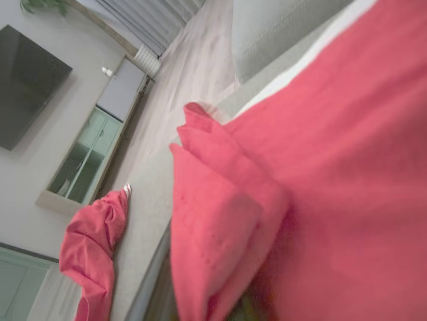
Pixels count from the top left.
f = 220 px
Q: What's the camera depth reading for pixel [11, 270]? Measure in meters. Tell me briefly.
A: Close to 1.7m.
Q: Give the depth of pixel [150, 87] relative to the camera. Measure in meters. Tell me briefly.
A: 3.0m from the camera.
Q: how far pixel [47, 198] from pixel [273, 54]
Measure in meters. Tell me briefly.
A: 2.0m or so.
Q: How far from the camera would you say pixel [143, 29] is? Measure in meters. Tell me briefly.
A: Maybe 3.5m.
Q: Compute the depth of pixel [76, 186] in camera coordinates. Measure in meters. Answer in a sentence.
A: It's 1.8m away.
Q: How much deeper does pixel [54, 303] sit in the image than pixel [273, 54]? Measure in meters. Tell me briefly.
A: Roughly 1.1m.
